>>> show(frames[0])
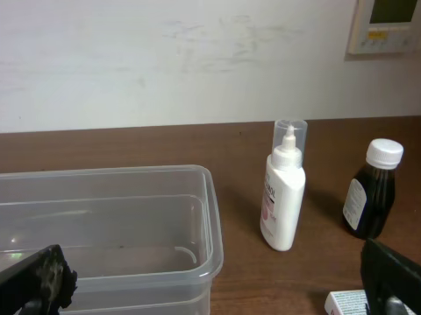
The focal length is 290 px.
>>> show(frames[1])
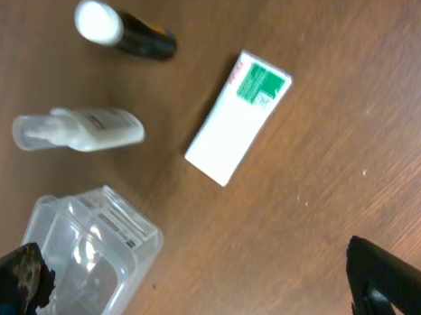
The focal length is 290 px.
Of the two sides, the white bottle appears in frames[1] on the left.
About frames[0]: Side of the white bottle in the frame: right.
